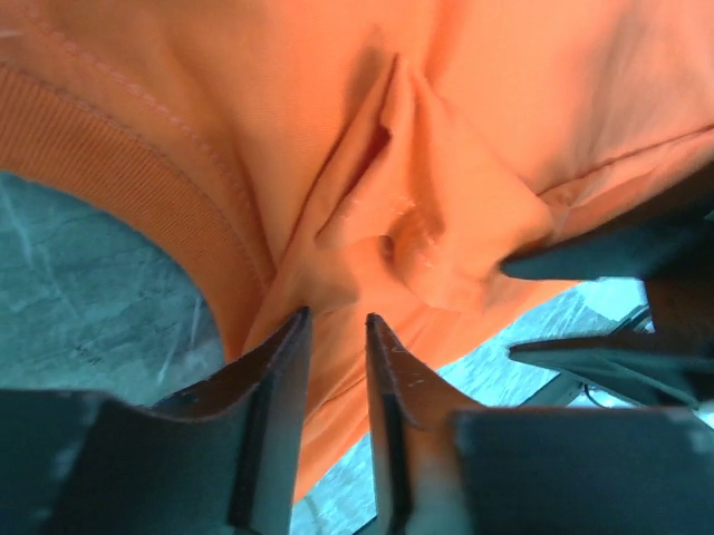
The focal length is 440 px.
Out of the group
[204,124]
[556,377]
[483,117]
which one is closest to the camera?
[204,124]

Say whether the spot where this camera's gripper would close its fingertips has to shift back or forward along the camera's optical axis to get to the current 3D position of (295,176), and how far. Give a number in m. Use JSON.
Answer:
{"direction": "back", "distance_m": 0.025}

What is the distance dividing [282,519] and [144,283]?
72 mm

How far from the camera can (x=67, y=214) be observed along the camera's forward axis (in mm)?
100

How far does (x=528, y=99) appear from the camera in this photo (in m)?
0.190

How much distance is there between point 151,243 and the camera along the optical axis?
0.116 metres

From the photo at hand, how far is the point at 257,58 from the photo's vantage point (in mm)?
103

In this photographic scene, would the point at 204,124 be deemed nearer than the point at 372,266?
Yes

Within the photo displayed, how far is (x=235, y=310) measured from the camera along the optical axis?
0.466 feet

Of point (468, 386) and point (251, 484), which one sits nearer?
point (251, 484)

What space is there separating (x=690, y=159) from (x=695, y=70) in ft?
0.302

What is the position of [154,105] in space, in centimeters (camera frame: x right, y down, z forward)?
(-4.4, -3.6, 9.4)

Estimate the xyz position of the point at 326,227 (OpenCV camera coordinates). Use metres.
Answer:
(-0.009, -0.013, 0.135)

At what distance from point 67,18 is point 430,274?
12.0cm

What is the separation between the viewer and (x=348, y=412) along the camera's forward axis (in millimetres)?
192

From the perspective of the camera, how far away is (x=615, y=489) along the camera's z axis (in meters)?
0.030

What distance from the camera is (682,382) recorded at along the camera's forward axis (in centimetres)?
18.5

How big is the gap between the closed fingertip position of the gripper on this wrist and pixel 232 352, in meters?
0.038

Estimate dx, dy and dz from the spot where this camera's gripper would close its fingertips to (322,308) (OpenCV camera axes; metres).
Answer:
(-0.005, -0.004, 0.004)

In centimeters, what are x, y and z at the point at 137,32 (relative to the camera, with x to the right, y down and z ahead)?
(-4.3, -4.7, 8.6)

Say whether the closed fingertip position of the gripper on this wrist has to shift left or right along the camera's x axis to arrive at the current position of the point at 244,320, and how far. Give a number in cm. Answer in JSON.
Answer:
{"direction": "left", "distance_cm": 3.1}

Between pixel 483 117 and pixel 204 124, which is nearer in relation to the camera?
pixel 204 124

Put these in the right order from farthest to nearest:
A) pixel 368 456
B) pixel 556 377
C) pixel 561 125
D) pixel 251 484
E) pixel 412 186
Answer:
pixel 556 377
pixel 368 456
pixel 561 125
pixel 412 186
pixel 251 484

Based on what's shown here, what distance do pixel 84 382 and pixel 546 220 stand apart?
205mm

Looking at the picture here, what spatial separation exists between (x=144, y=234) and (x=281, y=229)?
0.123 ft

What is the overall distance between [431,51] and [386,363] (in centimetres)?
10.1

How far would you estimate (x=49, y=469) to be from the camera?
3.1 cm
